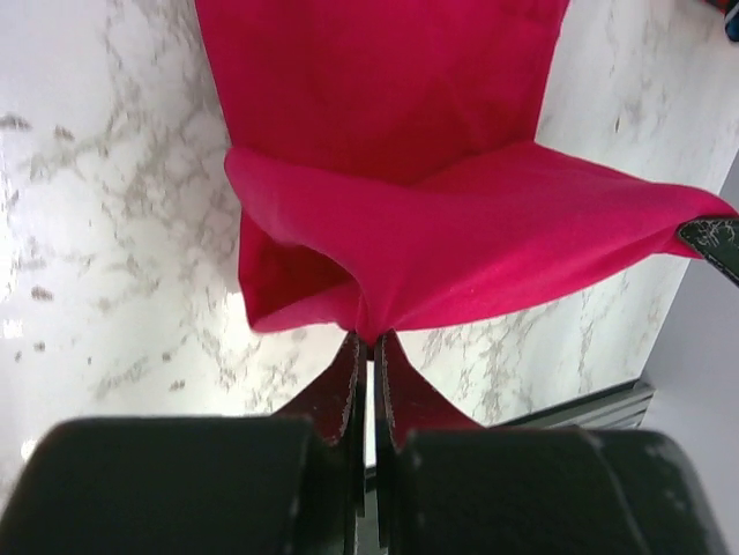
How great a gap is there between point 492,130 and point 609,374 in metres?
0.470

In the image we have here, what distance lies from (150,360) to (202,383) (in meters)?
0.042

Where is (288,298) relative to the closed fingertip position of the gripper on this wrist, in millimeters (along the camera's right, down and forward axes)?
(-57, -6, 155)

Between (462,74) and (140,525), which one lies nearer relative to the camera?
(140,525)

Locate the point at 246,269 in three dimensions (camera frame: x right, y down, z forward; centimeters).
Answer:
(-8.3, -0.6, 29.2)

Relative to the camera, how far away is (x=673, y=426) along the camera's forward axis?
0.751 metres

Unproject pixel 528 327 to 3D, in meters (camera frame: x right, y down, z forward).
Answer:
(0.170, 0.054, 0.505)

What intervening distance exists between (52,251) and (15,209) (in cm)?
2.7

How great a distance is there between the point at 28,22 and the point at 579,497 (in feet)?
0.920

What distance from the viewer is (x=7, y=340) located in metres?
0.252

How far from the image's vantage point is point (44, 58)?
21.3cm

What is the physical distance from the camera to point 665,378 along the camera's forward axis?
2.464ft

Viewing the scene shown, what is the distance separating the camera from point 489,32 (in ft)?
1.051

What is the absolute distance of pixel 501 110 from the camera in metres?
0.351

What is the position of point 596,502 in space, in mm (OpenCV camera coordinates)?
(15, 15, 30)

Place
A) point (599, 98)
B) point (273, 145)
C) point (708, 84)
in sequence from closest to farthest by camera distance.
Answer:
point (273, 145) < point (599, 98) < point (708, 84)

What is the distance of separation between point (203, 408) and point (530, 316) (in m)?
0.344

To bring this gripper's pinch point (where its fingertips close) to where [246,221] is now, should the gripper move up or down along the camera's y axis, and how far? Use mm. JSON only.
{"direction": "up", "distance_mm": 55}

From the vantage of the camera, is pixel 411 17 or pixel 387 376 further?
pixel 411 17

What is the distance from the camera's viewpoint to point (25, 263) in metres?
0.242

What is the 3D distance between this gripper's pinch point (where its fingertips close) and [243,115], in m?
0.179

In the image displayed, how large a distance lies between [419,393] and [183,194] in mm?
230

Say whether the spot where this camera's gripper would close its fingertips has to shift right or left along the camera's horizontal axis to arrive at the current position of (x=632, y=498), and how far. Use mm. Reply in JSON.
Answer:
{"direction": "right", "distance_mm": 19}

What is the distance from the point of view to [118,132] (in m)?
0.240

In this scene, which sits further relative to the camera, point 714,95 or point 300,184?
point 714,95

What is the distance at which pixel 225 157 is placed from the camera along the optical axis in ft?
0.879

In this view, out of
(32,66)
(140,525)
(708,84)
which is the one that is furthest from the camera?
(708,84)
